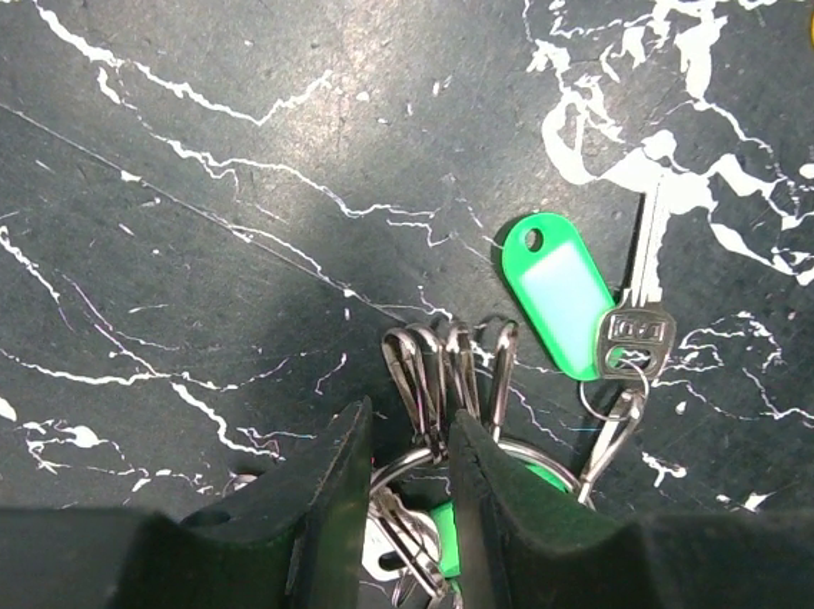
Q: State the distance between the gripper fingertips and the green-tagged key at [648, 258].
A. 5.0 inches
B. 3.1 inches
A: B. 3.1 inches
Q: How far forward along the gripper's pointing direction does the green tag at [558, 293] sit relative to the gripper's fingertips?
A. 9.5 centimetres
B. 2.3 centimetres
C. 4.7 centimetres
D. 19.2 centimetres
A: B. 2.3 centimetres
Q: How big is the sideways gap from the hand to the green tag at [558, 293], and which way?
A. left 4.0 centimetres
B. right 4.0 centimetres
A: B. right 4.0 centimetres
